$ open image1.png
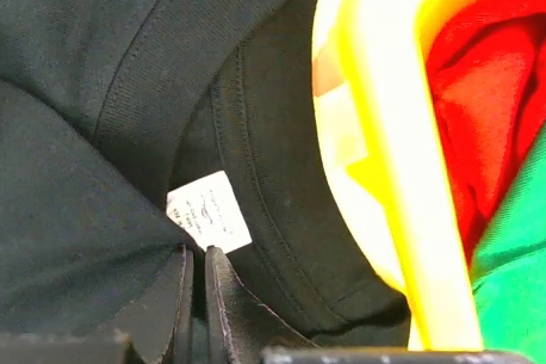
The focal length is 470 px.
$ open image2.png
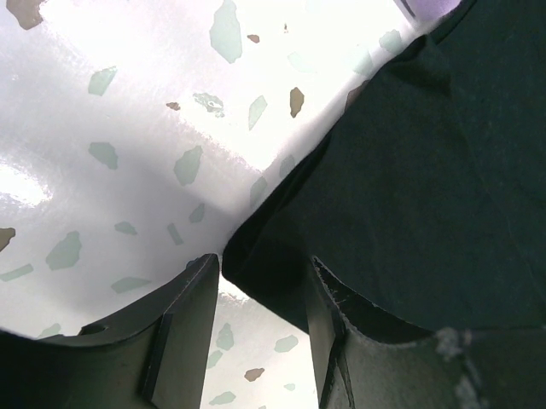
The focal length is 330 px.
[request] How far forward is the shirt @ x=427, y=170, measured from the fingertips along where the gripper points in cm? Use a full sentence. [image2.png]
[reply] The forward distance from the fingertips along the gripper's pointing direction to the shirt @ x=427, y=170 is 5.7 centimetres.
